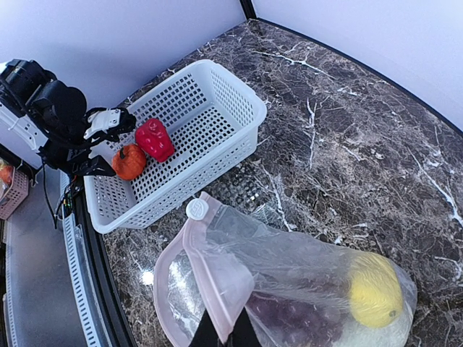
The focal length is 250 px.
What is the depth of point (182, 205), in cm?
45.8
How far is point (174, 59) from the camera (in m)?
0.788
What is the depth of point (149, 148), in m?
0.489
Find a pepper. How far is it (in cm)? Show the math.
Position in the image: (152, 136)
Endpoints: (145, 151), (166, 130)
Span in pixels = sqrt((166 - 145)**2 + (151 - 130)**2) = 30 px
True span ~ 6.0 cm
Distance = focal length * true span / span in pixels = 250 * 6.0 / 30 = 50.0 cm
